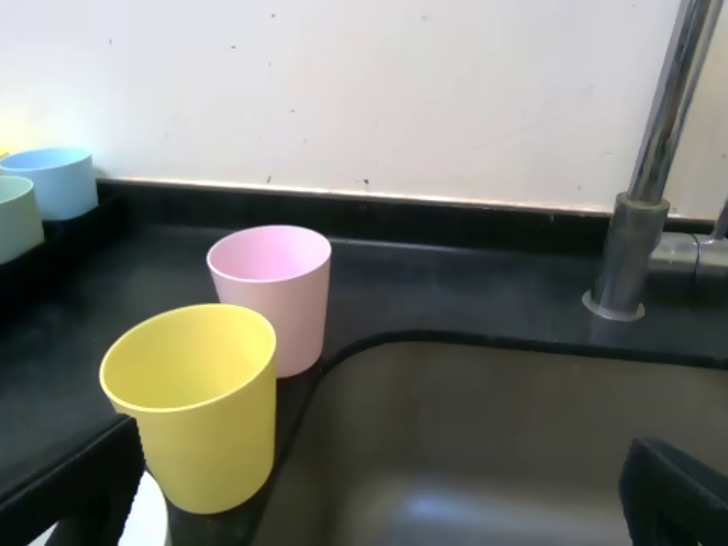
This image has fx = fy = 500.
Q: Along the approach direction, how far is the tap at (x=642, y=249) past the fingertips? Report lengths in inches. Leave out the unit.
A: 10.5
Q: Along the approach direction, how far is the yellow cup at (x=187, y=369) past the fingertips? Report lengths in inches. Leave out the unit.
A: 5.4
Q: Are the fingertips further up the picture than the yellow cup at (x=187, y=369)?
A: no
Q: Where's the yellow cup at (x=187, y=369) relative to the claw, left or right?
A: left
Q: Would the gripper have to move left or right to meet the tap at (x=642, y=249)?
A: right
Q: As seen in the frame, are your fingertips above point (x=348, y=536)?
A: yes
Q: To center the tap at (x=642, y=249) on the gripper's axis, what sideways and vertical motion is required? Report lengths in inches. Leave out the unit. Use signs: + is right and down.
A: 7.4, 3.1
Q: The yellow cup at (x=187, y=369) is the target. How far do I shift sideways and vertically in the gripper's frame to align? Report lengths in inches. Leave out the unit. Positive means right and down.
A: -4.2, 3.6
